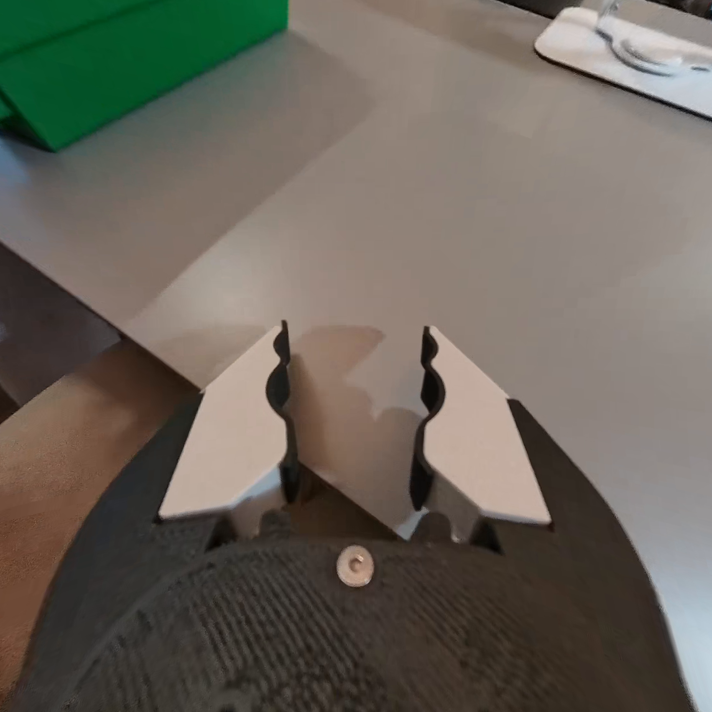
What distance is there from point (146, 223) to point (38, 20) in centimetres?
11.4

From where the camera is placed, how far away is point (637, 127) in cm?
28.3

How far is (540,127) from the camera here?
0.887 feet

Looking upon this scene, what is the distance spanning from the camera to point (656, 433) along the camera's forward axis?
0.517 ft

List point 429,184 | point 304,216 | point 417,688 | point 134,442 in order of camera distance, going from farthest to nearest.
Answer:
1. point 429,184
2. point 304,216
3. point 134,442
4. point 417,688

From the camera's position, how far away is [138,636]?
0.04 m

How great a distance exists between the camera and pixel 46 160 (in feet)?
0.68

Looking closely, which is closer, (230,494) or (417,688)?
(417,688)

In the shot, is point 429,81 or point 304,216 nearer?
point 304,216

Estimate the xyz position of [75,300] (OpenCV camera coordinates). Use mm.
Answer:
(-154, -31, 170)

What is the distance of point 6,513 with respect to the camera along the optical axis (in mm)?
156

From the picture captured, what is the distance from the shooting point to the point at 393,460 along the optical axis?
143mm

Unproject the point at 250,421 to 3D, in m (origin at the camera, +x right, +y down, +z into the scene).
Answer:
(-0.028, 0.017, 0.082)

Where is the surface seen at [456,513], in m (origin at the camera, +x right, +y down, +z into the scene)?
(0.022, 0.034, 0.068)

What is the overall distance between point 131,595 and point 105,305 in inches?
6.49

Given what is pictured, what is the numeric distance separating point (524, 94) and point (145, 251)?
36.2 centimetres

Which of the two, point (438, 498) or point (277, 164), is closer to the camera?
point (438, 498)

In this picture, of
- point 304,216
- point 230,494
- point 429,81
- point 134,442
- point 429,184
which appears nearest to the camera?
point 230,494

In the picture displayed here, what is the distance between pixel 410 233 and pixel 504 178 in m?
0.10

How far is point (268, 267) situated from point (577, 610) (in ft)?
0.61

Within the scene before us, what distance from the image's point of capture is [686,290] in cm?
20.1

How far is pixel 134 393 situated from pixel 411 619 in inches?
7.39

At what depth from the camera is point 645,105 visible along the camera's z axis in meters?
0.30
